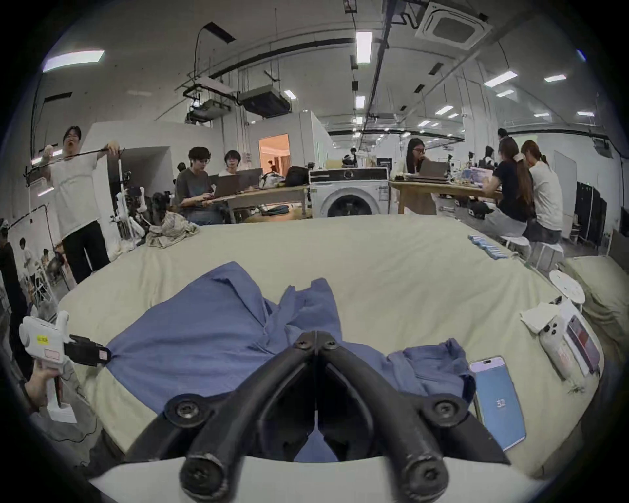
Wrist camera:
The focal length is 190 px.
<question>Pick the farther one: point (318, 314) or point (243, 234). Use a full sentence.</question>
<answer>Ranking point (318, 314) and point (243, 234) by depth, the farther comes out as point (243, 234).</answer>
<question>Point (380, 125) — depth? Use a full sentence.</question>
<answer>The estimated depth of point (380, 125) from the camera is 21.7 feet.</answer>
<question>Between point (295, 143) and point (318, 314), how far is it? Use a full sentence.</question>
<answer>The 3D distance between point (318, 314) and point (295, 143) comes to 21.3 feet.</answer>
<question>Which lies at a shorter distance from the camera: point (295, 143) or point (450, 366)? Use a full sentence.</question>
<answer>Of point (295, 143) and point (450, 366), the shallower in depth is point (450, 366).</answer>
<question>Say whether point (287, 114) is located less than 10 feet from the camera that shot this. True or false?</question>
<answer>False</answer>
